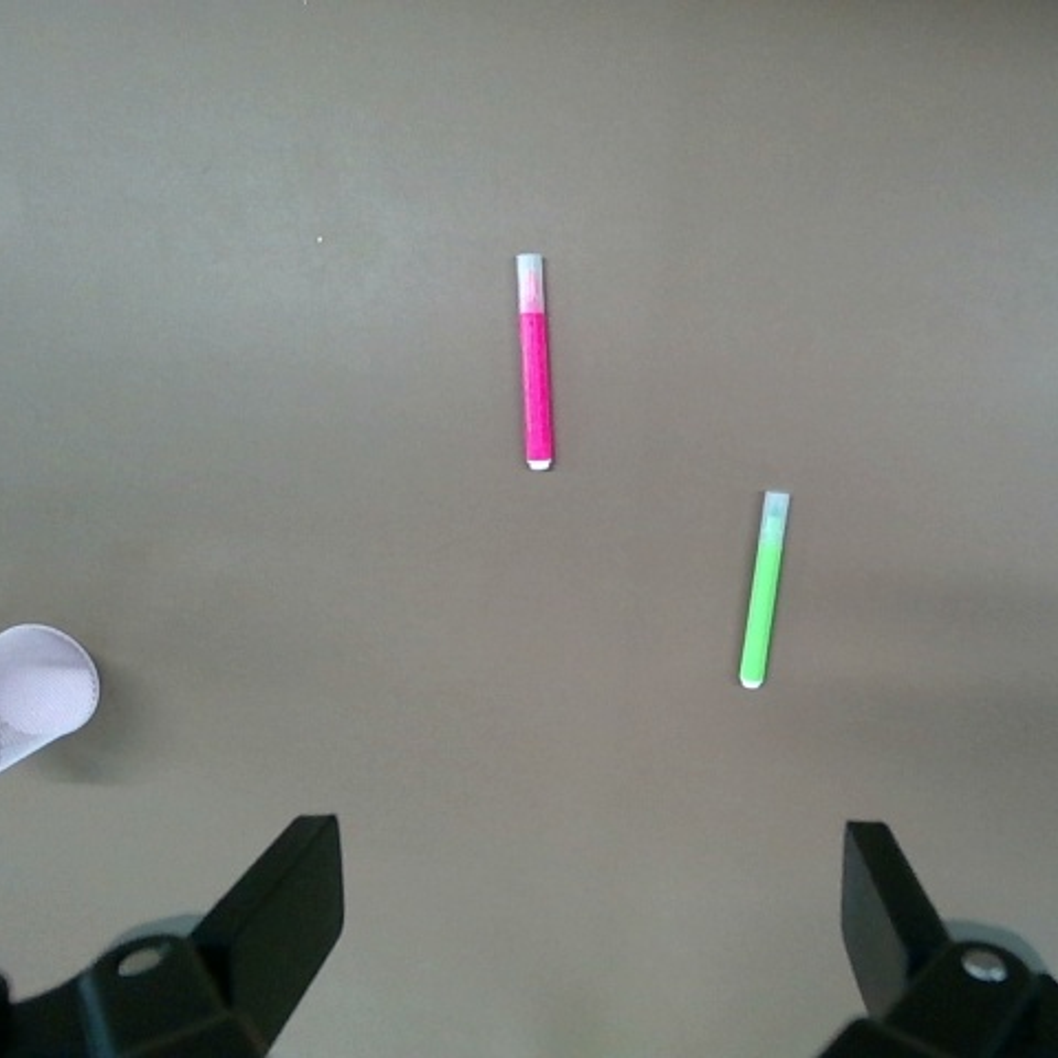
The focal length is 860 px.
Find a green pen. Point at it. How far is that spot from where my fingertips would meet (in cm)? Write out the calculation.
Where the fingertips would meet: pixel (601, 843), depth: about 16.4 cm
Green pen: pixel (763, 587), depth: about 55.8 cm
Forward = object depth - fingertip depth = 55.8 - 16.4 = 39.4 cm
Right of the fingertips: about 8.0 cm
Down from the fingertips: about -2.4 cm
Total distance = sqrt(forward^2 + right^2 + down^2) = sqrt(39.4^2 + 8.0^2 + (-2.4)^2) = 40.3 cm
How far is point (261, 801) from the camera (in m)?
0.605
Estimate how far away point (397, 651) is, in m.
0.581
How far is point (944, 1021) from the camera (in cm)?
9.5
